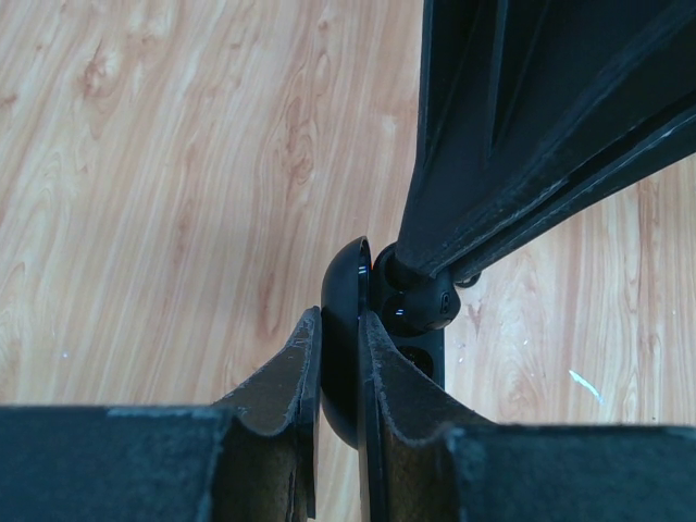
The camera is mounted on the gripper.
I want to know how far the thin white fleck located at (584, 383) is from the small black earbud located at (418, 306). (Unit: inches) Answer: Taking depth into account, the thin white fleck located at (584, 383) and the small black earbud located at (418, 306) are 10.9 inches apart.
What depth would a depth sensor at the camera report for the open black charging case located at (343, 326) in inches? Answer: By my estimate, the open black charging case located at (343, 326) is 5.4 inches from the camera.
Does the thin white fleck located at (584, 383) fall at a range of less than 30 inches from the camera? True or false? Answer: true
